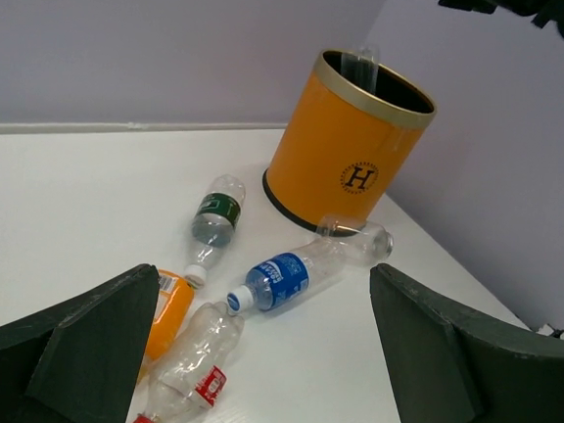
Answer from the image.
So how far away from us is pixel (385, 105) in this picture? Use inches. Pixel (385, 105) has a depth from the camera of 22.2 in.
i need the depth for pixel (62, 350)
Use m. Seen from the camera, pixel (62, 350) lies at a depth of 0.081 m.
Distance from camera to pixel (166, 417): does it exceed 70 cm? nope
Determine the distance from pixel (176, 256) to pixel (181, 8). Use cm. Pixel (176, 256) and pixel (181, 8) are 44.1 cm apart.
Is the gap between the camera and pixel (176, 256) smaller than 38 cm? nope
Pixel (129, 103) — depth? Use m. The depth of pixel (129, 103) is 0.741 m.
